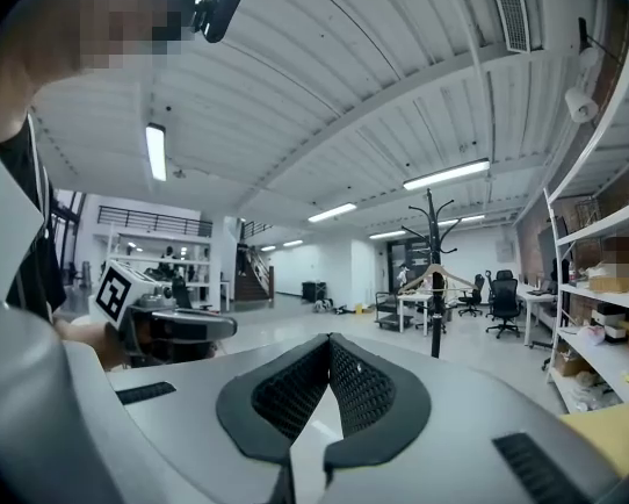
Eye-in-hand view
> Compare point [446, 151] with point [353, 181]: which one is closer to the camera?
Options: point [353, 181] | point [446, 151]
point [446, 151]
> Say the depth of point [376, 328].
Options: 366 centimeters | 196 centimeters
366 centimeters
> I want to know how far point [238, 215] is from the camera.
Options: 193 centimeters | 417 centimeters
417 centimeters
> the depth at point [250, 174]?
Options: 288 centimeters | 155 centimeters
288 centimeters
